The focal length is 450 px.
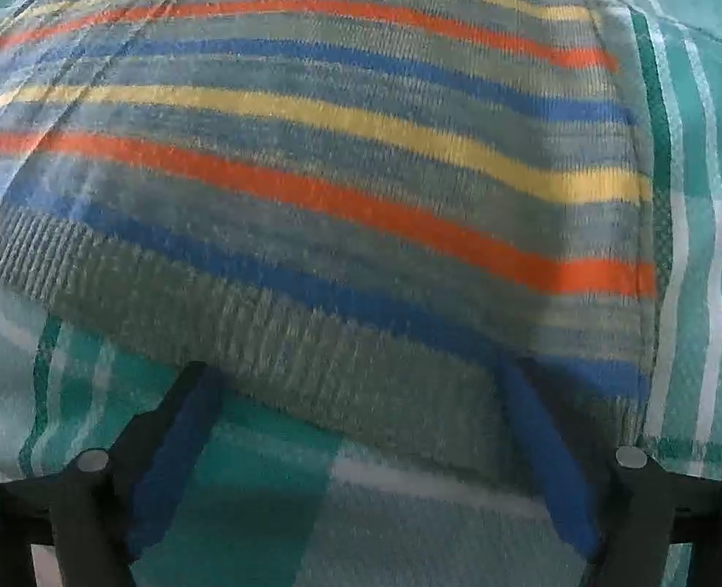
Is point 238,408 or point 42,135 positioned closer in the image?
point 238,408

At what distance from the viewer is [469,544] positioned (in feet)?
0.314

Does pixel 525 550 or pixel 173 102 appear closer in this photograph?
pixel 525 550

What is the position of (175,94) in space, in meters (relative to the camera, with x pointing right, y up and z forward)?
(-0.064, 0.067, 0.135)

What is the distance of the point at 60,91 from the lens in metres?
0.146

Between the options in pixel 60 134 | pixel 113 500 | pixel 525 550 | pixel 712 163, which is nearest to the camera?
pixel 113 500

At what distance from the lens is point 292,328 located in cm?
10.8

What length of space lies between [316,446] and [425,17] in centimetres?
14.4

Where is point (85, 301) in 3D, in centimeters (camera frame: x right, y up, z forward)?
(-7.9, -0.4, 11.3)

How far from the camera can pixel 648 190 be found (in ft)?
0.375

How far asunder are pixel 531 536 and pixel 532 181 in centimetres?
9.4

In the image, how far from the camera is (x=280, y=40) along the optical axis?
0.141 meters

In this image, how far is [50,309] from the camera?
0.113 m

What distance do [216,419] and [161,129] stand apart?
92mm

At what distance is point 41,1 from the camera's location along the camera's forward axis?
19.6cm

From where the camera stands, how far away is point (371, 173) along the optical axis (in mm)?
119

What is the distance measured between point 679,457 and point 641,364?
3.0 cm
